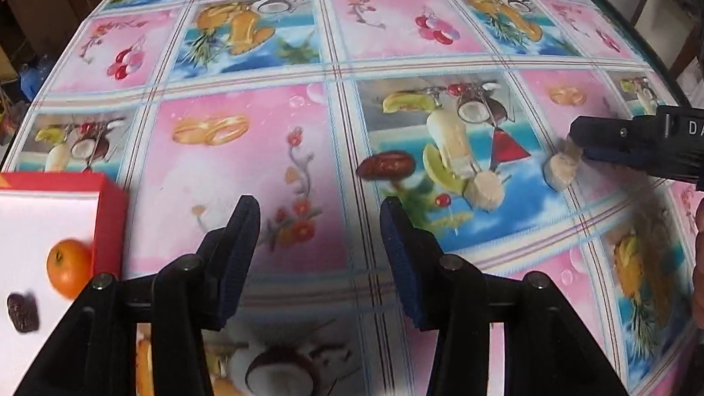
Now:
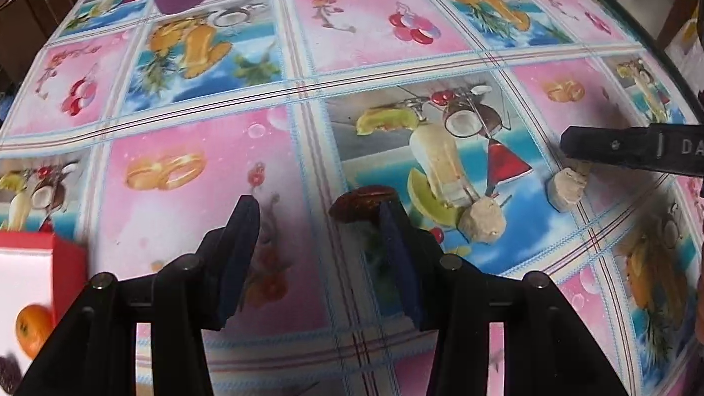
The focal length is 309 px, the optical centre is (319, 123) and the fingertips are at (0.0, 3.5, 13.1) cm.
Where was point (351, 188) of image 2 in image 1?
[375, 153]
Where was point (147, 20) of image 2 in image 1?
[193, 1]
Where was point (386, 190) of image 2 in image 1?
[405, 155]
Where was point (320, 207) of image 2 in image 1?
[348, 166]
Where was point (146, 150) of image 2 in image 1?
[193, 111]
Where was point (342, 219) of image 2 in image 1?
[366, 178]
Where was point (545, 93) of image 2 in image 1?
[548, 96]
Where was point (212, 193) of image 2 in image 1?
[254, 150]
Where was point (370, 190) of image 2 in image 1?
[390, 155]
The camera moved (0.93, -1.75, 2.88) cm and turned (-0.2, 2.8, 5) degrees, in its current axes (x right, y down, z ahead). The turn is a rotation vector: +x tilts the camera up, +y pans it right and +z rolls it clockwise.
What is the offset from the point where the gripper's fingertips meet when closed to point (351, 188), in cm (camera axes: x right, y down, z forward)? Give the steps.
Same point in image 1: (375, 153)
Lens distortion: small
With the camera's turn undone = (375, 153) rotated by (0.2, -2.8, -5) degrees = (362, 147)
Disparity in y = 147 - 188 = -41 px
Pixels from centre = 147 - 123 = 24 px
Depth = (focal length · move down - pixels from centre · move ahead) / disparity = (309 · (-1.75) - 24 · 2.88) / (-41) = (-540.75 - 69.12) / (-41) = -609.87 / (-41) = 14.9 cm
Right of the camera = (x - centre x) · depth / focal length = (351 - 319) · 14.9 / 309 = 1.5 cm
Down from the camera = (y - centre y) · depth / focal length = (188 - 123) · 14.9 / 309 = 3.1 cm
From the fingertips = (right, down, depth) - fingertips = (1.5, 3.1, 14.9) - (0.0, 3.5, 13.1) = (1.5, -0.4, 1.8) cm
Is that point where the fingertips would close? no
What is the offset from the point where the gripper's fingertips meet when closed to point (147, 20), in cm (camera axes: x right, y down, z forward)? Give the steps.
Same point in image 1: (193, 1)
Lens distortion: too large to triangulate
Depth ≈ 27.2 cm
Right of the camera ≈ -17.9 cm
Down from the camera ≈ -10.7 cm
From the fingertips = (right, down, depth) - fingertips = (-17.9, -10.7, 27.2) - (0.0, 3.5, 13.1) = (-17.9, -14.2, 14.1) cm
Is that point where the fingertips would close? no
